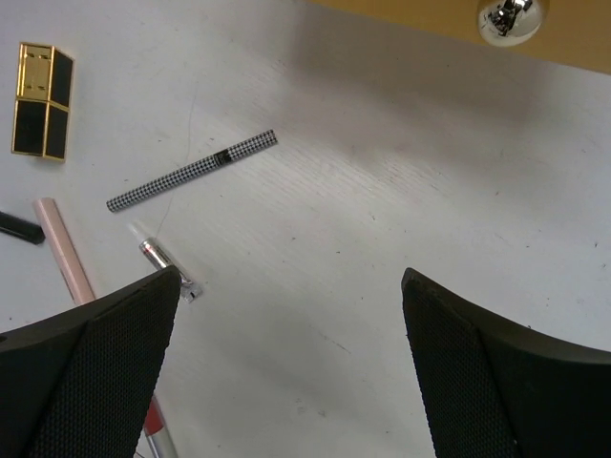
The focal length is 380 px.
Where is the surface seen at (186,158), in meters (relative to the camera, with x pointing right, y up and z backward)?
(-0.086, 0.055, -0.268)

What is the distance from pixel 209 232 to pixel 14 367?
8.22 inches

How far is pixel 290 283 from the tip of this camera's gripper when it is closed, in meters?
0.124

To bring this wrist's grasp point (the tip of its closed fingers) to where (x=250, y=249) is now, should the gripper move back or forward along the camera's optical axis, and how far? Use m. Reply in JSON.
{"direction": "forward", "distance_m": 0.121}

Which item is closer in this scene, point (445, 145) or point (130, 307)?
point (130, 307)

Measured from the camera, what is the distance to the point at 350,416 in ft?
0.907

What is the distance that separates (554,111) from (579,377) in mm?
274

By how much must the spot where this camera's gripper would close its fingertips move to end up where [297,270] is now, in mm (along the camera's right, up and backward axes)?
(0, -9, -122)

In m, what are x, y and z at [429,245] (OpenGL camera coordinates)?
(0.089, -0.008, -0.270)

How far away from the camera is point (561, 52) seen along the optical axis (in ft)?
0.513

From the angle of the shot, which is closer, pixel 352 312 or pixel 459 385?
pixel 459 385

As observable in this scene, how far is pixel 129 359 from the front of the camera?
0.347 ft

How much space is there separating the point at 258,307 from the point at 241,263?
0.034 metres

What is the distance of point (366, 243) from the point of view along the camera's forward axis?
270mm

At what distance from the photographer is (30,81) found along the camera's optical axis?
0.246 metres

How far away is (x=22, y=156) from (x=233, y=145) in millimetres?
156

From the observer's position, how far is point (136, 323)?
0.363 ft

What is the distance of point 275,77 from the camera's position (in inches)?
10.43

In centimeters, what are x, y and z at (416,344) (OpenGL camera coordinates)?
(3.9, -3.8, -13.0)

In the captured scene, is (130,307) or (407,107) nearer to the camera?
(130,307)

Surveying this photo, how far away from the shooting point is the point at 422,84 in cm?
26.4

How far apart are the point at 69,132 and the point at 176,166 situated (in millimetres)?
82

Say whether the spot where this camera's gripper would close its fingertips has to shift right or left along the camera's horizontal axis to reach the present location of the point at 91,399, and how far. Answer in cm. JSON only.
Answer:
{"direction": "left", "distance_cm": 4.4}

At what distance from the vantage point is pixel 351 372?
0.275 m

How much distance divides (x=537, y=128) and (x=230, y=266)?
0.242m
